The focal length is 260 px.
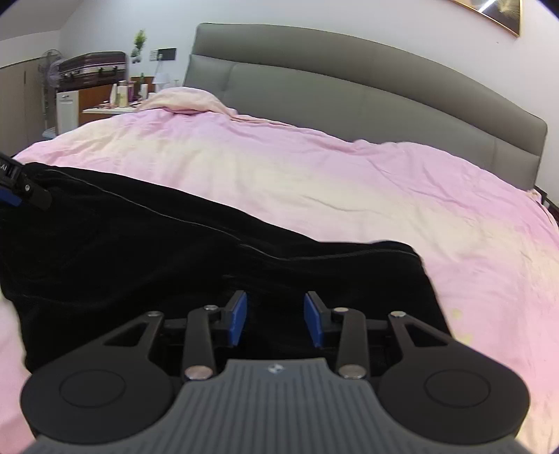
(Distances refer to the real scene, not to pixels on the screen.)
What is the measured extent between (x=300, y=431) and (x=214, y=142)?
65.1 cm

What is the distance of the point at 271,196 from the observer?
0.445 m

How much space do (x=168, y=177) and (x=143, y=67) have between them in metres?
1.587

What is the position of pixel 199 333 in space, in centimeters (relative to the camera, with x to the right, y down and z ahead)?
(-2.4, 3.1, 7.6)

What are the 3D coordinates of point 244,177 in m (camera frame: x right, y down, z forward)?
(-0.060, -0.107, 0.485)

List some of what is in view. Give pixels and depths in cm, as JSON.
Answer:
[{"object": "dark suitcase", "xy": [93, 68], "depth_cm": 114.4}, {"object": "pants", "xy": [175, 265], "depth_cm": 26.8}, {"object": "rumpled cream blanket", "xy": [185, 101], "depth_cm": 80.6}, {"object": "grey padded headboard", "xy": [349, 80], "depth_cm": 93.4}]

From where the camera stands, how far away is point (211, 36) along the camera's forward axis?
1.059m

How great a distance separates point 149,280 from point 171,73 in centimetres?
162.0

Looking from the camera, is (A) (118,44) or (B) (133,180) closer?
(B) (133,180)

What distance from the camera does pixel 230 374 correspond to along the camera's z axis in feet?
0.179

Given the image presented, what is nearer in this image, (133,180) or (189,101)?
(133,180)

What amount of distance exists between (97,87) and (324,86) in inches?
58.61

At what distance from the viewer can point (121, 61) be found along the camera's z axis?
1326 mm

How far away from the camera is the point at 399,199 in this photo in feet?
1.692

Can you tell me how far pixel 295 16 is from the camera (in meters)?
0.960

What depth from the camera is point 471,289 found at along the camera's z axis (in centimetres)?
27.1

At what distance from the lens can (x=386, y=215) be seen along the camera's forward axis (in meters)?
0.450

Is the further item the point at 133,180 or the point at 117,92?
the point at 117,92
